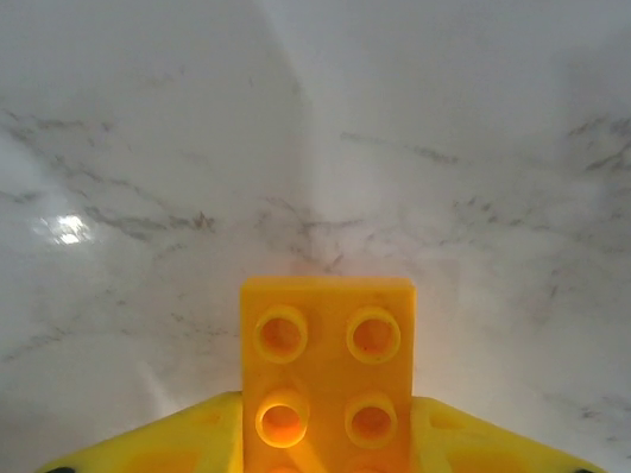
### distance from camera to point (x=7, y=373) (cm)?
11.0 cm

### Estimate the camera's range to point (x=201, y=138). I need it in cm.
10.1 cm

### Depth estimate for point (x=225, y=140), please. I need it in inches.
4.0 in

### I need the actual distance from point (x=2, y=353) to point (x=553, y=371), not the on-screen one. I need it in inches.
5.0 in

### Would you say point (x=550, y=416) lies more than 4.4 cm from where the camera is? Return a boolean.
True

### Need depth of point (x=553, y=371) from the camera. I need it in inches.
4.0 in

